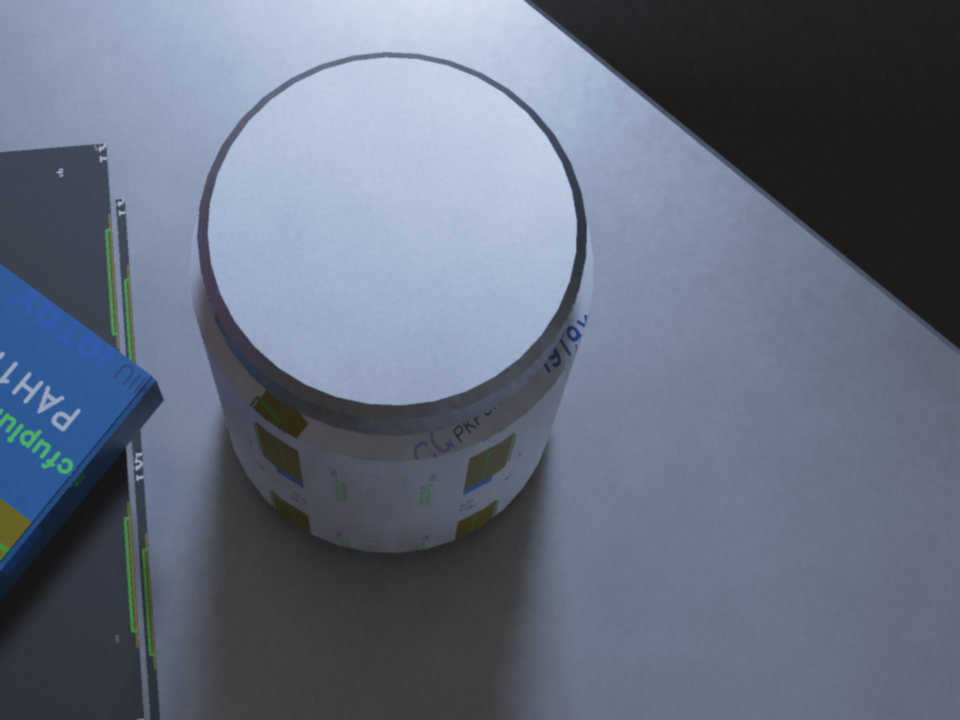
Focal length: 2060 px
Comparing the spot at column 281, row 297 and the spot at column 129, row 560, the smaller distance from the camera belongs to the spot at column 281, row 297.
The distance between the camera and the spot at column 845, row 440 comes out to 45.7 centimetres.
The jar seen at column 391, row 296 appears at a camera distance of 34.6 centimetres.
